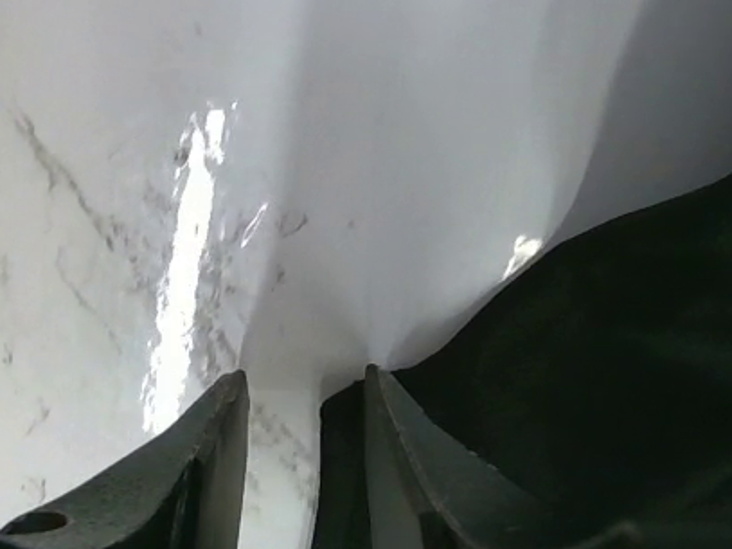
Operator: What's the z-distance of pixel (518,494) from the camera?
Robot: 88mm
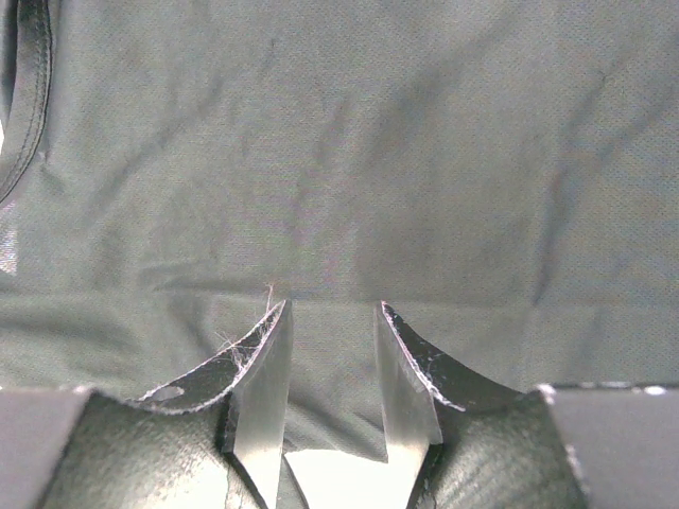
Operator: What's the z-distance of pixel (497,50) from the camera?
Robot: 172mm
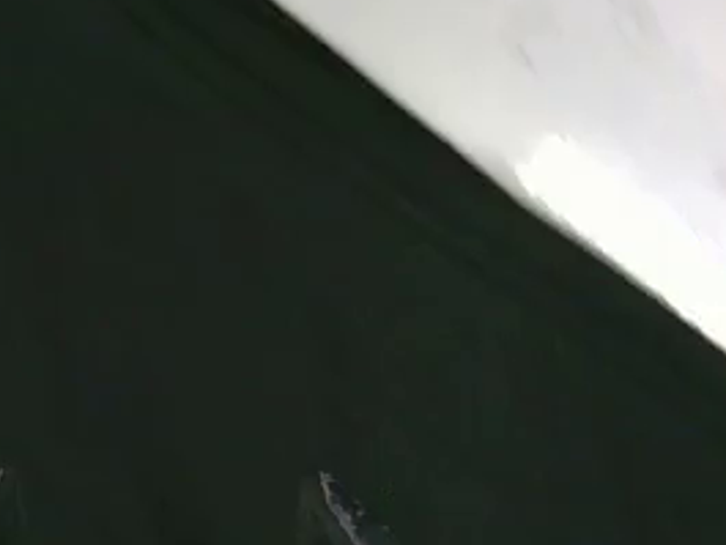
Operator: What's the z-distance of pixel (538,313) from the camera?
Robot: 250mm
